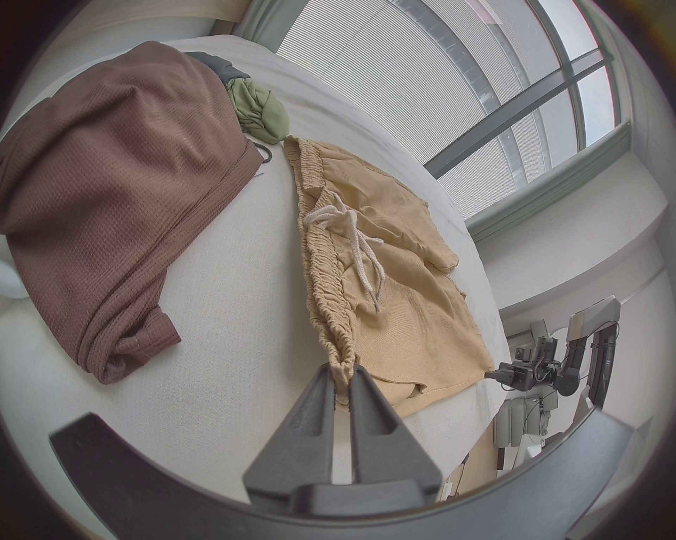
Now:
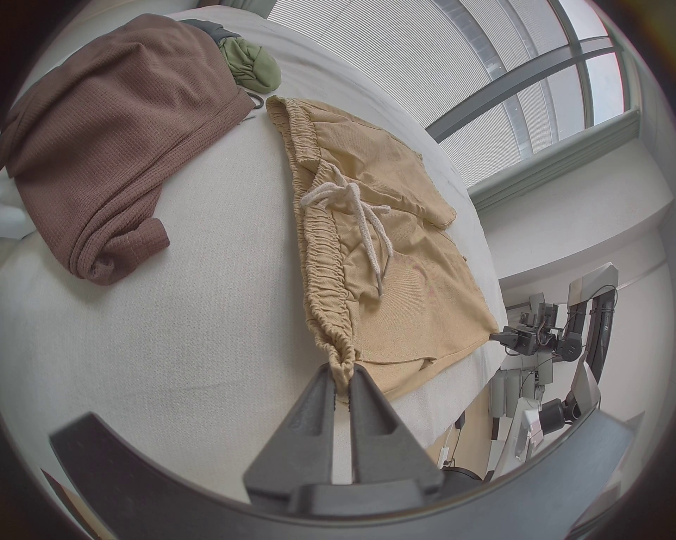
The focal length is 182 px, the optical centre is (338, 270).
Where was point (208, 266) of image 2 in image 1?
[222, 357]
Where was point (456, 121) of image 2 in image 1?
[453, 157]
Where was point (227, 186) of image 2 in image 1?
[236, 264]
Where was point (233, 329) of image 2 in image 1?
[250, 417]
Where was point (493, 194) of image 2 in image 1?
[491, 225]
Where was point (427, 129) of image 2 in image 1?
[425, 165]
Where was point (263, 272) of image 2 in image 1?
[276, 359]
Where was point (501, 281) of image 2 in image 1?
[501, 311]
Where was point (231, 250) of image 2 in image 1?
[243, 339]
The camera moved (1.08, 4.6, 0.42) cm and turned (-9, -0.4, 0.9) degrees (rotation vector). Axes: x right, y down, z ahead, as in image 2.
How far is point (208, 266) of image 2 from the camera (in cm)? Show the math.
Same point in image 1: (222, 357)
Lens distortion: too large to triangulate
Depth ~ 10.8 cm
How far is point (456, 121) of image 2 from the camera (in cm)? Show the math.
Same point in image 1: (453, 157)
Lens distortion: too large to triangulate
Depth ~ 93.7 cm
